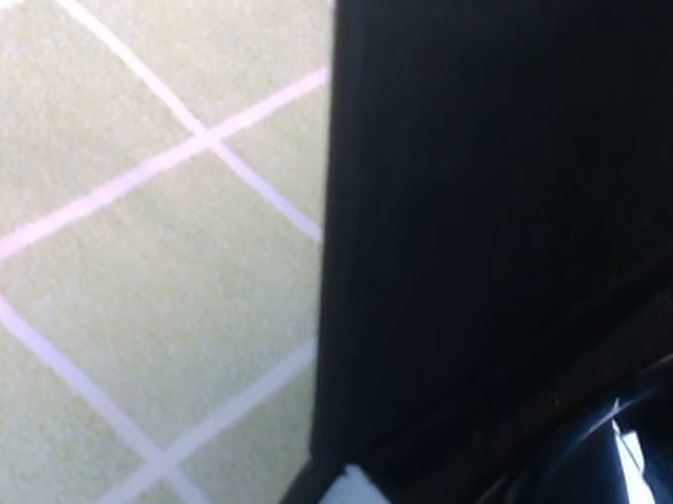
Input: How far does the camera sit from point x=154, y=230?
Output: 17.1 cm
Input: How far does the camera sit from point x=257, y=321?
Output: 16.6 cm
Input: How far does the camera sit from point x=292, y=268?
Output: 17.5 cm
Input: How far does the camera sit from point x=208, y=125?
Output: 18.8 cm
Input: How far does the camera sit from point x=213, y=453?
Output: 15.1 cm
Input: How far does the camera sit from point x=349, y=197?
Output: 8.8 cm
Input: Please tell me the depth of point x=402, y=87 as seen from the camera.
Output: 8.3 cm
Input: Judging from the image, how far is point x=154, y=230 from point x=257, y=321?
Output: 2.1 cm
